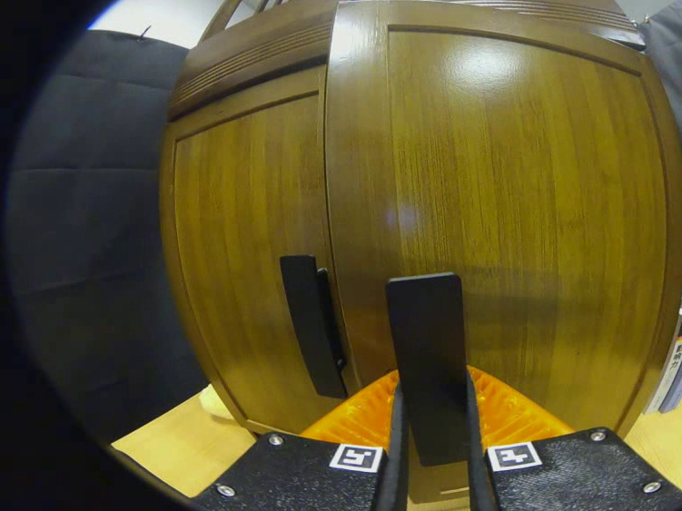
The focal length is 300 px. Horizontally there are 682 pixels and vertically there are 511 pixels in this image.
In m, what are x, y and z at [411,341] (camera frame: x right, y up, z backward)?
(0.031, -0.046, -0.127)

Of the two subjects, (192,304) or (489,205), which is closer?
(489,205)

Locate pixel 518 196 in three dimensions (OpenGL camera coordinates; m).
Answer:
(0.119, 0.046, -0.167)

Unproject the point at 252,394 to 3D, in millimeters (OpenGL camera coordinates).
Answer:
(-139, -211, -352)

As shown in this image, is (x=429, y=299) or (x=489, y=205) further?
(x=489, y=205)

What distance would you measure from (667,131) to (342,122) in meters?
0.288

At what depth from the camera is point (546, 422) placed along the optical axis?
0.068 meters

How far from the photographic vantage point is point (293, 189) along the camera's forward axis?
10.14 inches

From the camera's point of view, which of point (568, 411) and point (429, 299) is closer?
point (429, 299)

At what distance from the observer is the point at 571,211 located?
0.518 ft

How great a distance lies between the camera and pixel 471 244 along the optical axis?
18.1 cm

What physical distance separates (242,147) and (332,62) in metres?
0.145

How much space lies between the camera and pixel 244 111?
269 mm

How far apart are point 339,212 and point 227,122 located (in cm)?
20.8

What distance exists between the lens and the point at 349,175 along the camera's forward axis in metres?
0.184

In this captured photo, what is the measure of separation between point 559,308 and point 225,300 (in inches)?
13.13

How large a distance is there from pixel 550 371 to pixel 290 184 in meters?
0.298

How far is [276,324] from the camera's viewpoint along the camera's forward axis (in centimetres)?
29.5

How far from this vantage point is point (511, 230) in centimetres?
17.3

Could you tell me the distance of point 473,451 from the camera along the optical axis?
6.6 cm

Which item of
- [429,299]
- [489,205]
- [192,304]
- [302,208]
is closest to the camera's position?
[429,299]

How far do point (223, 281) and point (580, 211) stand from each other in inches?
13.81

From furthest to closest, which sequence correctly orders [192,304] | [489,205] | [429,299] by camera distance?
[192,304] → [489,205] → [429,299]
